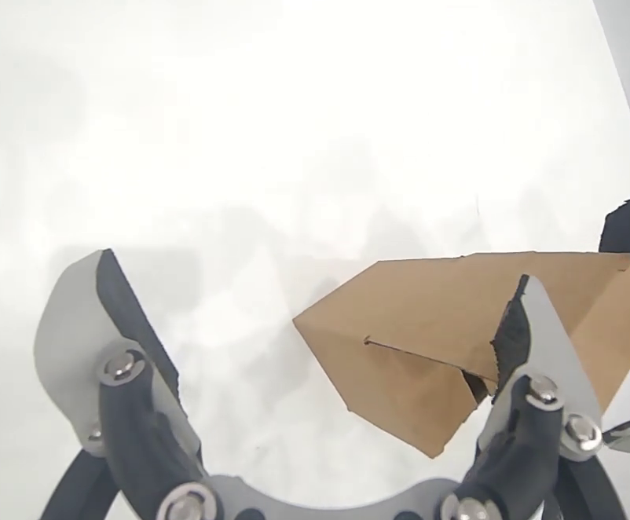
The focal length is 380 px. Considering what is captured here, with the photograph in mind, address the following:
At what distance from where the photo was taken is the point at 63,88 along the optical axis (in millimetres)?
186

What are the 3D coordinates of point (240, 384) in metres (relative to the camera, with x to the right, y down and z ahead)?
(-0.044, 0.074, 0.224)

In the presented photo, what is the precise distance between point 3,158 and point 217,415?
0.555 ft

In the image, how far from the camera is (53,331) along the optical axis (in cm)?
7.6

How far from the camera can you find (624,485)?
1.505 metres

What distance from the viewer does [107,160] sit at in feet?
0.640

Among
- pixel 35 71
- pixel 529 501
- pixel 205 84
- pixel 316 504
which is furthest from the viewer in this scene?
pixel 316 504

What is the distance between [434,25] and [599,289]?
271mm

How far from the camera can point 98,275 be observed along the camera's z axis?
84mm

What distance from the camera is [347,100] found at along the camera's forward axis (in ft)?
0.866

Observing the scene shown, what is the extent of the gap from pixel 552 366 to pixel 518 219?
30.8cm

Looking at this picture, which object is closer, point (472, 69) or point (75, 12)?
point (75, 12)

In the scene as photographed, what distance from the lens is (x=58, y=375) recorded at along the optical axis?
7.4 centimetres

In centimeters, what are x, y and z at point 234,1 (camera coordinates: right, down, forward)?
(-4.9, -15.8, 22.7)

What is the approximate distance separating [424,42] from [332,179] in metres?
0.151

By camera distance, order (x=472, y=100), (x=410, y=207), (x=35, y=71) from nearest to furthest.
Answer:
(x=35, y=71) < (x=410, y=207) < (x=472, y=100)

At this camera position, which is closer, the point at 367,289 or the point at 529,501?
the point at 529,501

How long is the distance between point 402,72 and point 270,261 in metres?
0.183

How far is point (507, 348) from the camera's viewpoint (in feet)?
0.334

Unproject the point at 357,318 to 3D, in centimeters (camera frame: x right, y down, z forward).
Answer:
(2.2, 3.1, 19.7)

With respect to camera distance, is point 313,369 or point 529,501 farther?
point 313,369

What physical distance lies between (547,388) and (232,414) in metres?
0.186

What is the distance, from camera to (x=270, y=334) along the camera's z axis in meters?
0.233
